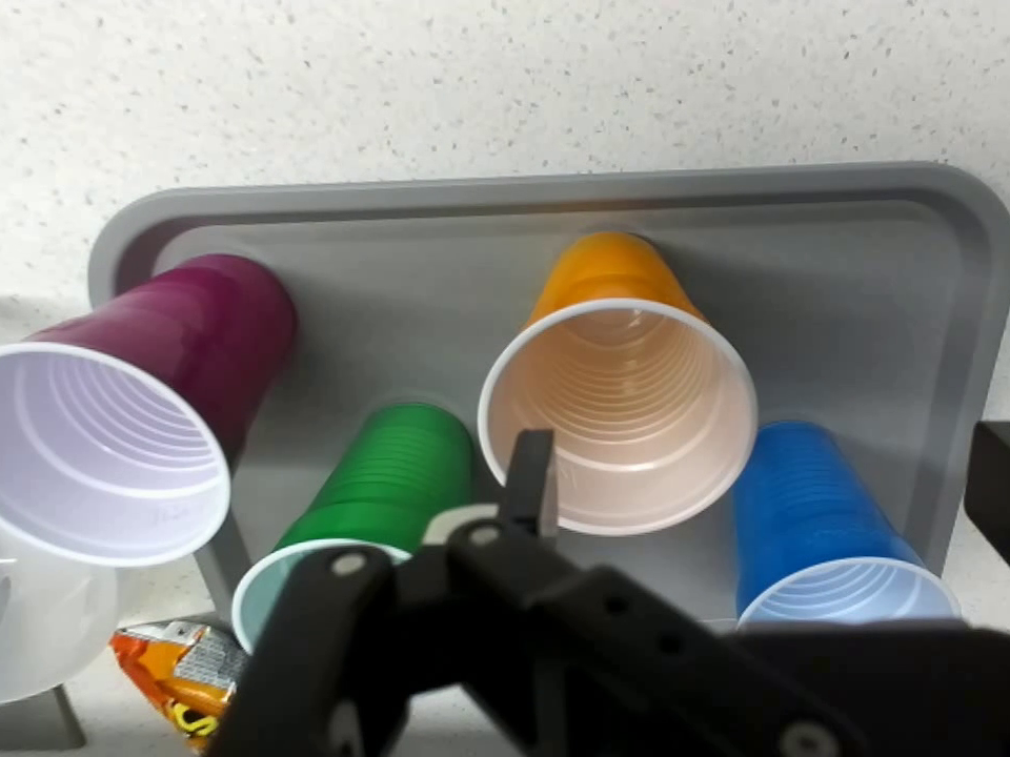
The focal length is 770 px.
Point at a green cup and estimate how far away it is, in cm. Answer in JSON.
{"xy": [398, 479], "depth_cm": 32.3}
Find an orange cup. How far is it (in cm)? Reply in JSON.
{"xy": [618, 371], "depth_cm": 35.4}
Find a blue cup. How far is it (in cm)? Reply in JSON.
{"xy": [828, 564], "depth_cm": 29.1}
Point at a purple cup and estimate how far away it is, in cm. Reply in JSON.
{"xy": [94, 413], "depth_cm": 30.3}
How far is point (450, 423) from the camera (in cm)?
38.4
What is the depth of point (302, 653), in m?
0.09
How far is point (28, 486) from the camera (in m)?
0.28
